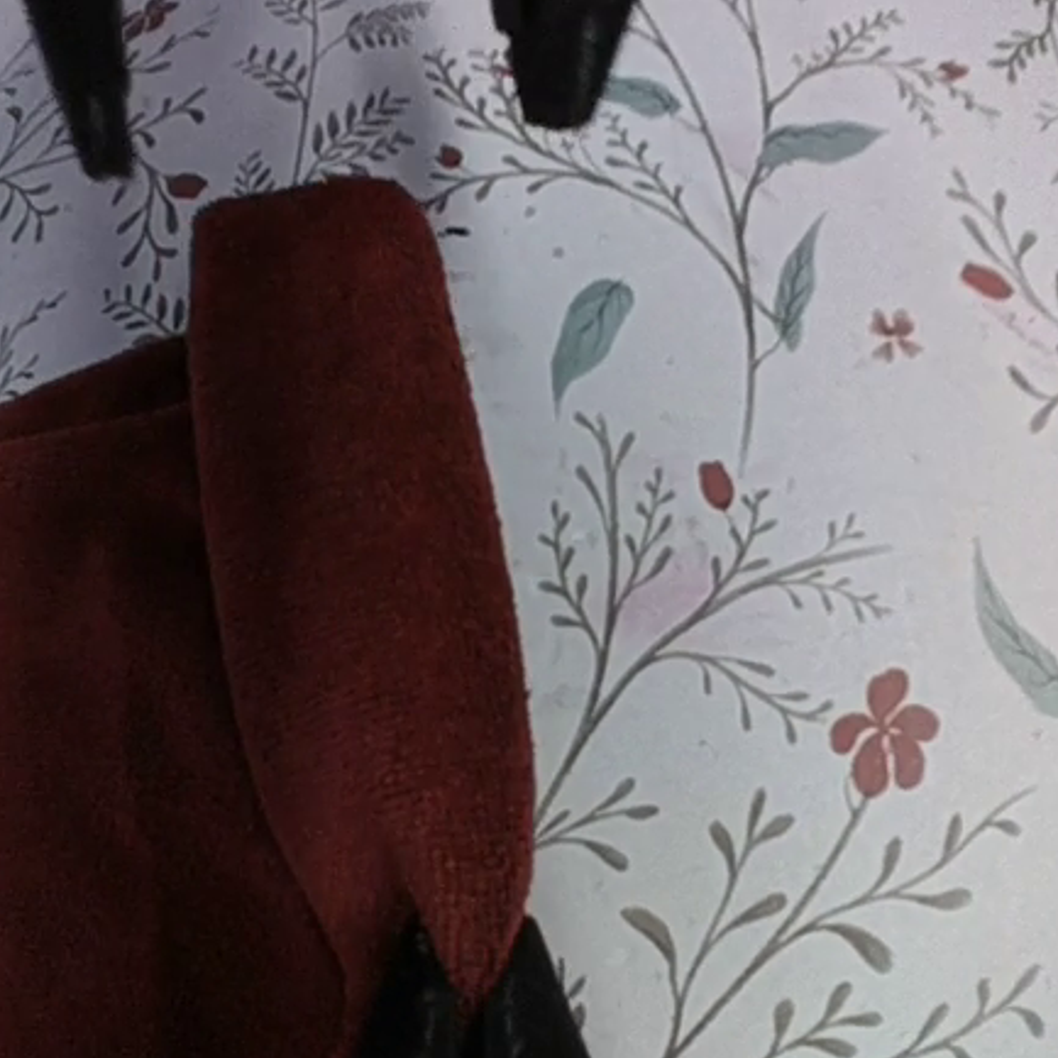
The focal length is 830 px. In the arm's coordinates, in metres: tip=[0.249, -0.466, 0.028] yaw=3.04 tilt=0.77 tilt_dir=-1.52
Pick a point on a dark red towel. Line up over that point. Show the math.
Dark red towel: at (113, 709)
Going straight down, the gripper lands at: (493, 919)
Error right in the picture: about -0.060 m
Error up in the picture: about 0.031 m
Picture right, in the arm's axes = (cos(yaw), sin(yaw)) = (cos(3.04), sin(3.04)) = (-0.995, 0.101)
Picture up, in the arm's axes = (-sin(yaw), cos(yaw)) = (-0.101, -0.995)
Move = error right * picture right + error up * picture up = -0.060 * (-0.995, 0.101) + 0.031 * (-0.101, -0.995) = (0.057, -0.037) m
Target = tip + move = (0.249, -0.466) + (0.057, -0.037) = (0.306, -0.503) m
Length of the move = sqrt(0.057^2 + (-0.037)^2) = 0.068 m
Lined up to begin with (within 0.02 m)? 0.068 >= 0.02, so no
